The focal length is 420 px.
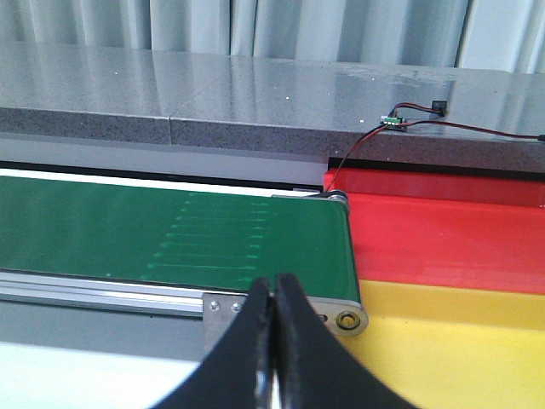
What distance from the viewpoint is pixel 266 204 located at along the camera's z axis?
40.7 cm

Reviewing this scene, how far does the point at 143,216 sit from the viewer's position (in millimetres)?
380

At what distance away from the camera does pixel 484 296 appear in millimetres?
359

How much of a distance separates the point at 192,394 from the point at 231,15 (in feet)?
3.85

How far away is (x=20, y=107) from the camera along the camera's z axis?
58.3 cm

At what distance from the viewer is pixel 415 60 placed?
1.14m

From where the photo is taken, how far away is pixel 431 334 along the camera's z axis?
13.86 inches

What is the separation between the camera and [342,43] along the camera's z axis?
44.66 inches

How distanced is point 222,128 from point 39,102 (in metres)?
0.27

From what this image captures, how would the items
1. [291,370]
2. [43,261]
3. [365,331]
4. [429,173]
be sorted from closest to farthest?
[291,370] → [43,261] → [365,331] → [429,173]

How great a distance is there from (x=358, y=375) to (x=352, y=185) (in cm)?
52.7

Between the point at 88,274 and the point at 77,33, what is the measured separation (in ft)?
3.71

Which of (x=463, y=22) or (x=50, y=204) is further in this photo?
(x=463, y=22)

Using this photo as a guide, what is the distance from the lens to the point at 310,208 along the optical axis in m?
0.40

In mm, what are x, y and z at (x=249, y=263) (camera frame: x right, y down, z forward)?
(-16, 53, 322)

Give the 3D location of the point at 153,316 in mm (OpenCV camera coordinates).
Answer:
(-86, 90, 313)

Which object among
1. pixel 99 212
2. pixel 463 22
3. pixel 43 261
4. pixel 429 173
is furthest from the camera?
pixel 463 22

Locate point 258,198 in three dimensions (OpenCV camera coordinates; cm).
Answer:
(-1.1, 0.4, 41.7)

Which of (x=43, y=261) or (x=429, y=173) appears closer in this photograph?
(x=43, y=261)

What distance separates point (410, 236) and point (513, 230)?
132mm

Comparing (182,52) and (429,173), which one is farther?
(182,52)

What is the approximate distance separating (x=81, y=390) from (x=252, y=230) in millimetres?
172

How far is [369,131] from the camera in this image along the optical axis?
1.784 ft
